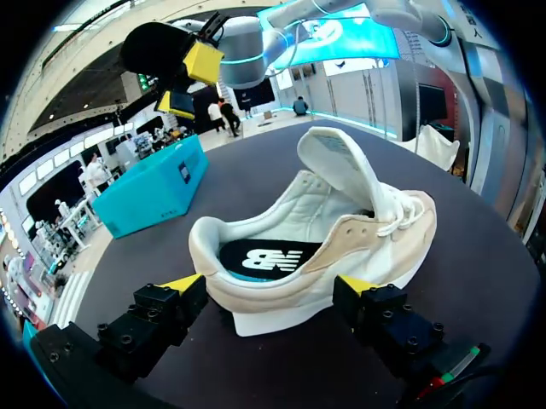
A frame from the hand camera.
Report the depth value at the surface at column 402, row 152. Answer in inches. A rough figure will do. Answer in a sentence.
Looking through the camera, the surface at column 402, row 152 is about 16 in away.
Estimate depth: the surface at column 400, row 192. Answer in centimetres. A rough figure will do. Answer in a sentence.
The depth of the surface at column 400, row 192 is 15 cm.
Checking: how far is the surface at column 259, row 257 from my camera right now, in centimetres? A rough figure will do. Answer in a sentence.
The surface at column 259, row 257 lies at roughly 15 cm from the camera.
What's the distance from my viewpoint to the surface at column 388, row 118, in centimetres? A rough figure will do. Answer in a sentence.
Along the camera's viewing axis, the surface at column 388, row 118 is 252 cm out.
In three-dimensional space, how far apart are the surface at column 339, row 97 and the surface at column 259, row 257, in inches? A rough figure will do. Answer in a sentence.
The direct distance between the surface at column 339, row 97 and the surface at column 259, row 257 works out to 199 in.
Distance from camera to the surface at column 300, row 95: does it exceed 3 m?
yes
